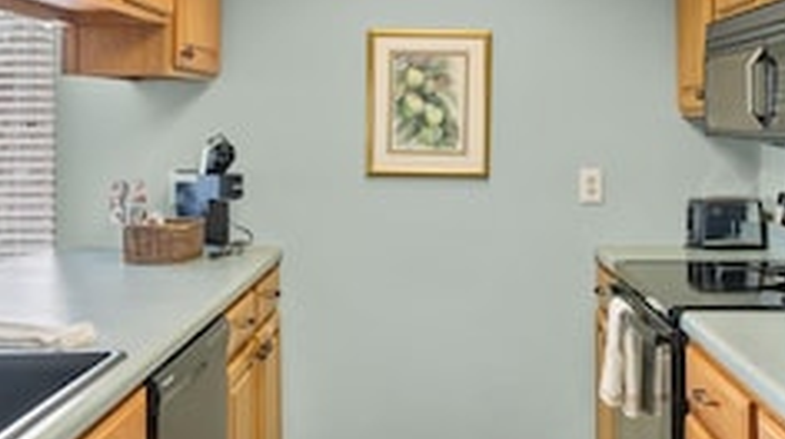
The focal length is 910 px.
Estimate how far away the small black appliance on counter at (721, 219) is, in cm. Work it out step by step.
Edges: (684, 222), (767, 222)
True size ~ 29.6 cm
Size in pixels = 767 - 684 = 83 px
Distance = focal length * true size / size in pixels = 910 * 29.6 / 83 = 324.5 cm
